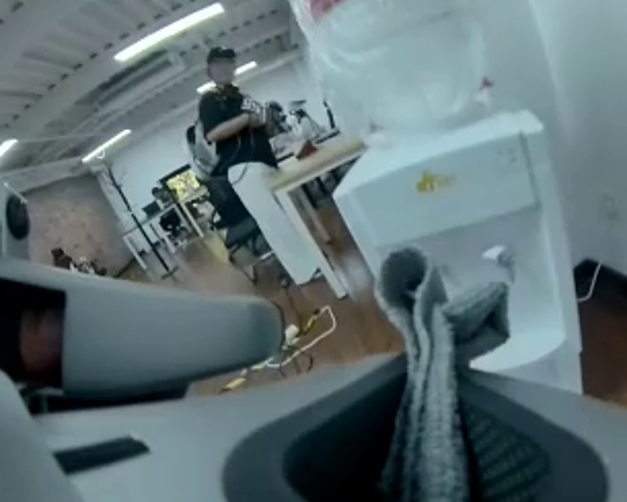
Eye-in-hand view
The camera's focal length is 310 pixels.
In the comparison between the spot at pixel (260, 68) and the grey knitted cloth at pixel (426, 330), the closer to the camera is the grey knitted cloth at pixel (426, 330).
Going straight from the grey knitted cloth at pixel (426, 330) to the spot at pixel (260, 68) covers 465.2 cm.
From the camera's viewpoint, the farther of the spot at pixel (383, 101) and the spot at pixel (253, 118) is the spot at pixel (253, 118).
